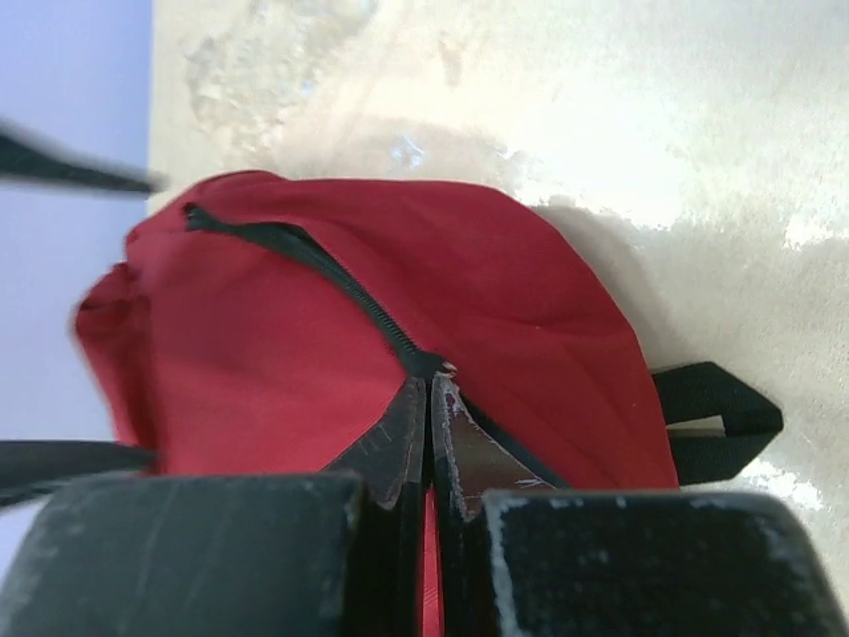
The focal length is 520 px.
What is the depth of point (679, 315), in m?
0.250
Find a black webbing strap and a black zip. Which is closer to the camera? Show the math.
Black webbing strap: at (694, 392), depth ≈ 24.3 cm
Black zip: at (287, 239), depth ≈ 20.4 cm
Compare the depths: 20.4 < 24.3
Answer: black zip
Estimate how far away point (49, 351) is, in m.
0.551
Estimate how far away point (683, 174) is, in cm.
24.3
